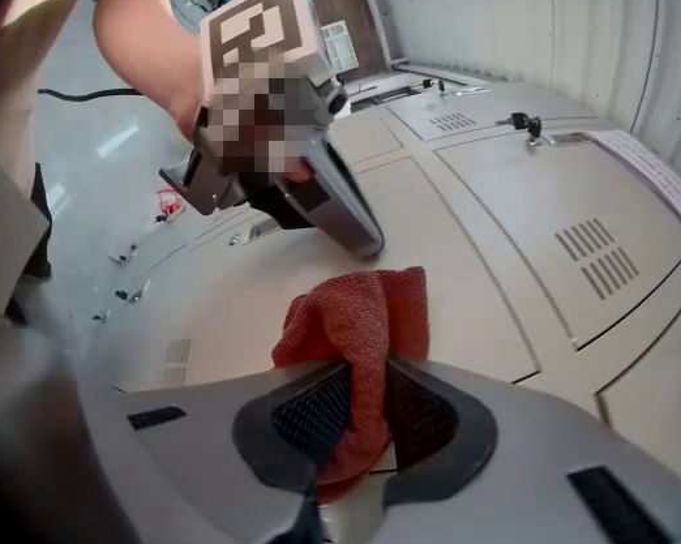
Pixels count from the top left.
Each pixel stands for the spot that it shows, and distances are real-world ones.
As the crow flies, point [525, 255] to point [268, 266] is 24.0 cm.
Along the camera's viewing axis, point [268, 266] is 21.4 cm out.
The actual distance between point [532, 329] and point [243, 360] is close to 22.3 cm.
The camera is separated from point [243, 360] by 16.5 cm.
